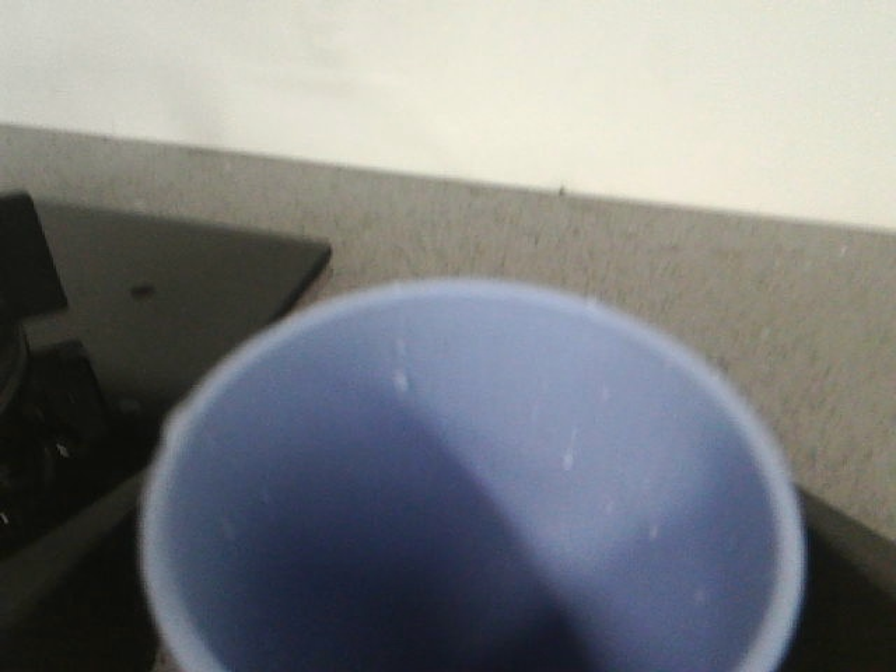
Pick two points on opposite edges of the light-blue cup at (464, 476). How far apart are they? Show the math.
Real size ≈ 8.7 cm
Edges: (151, 476), (787, 476)
Size in pixels = 787 − 151 = 636 px
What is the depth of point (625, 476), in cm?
11.6
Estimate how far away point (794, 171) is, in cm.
37.5
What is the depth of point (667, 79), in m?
0.36
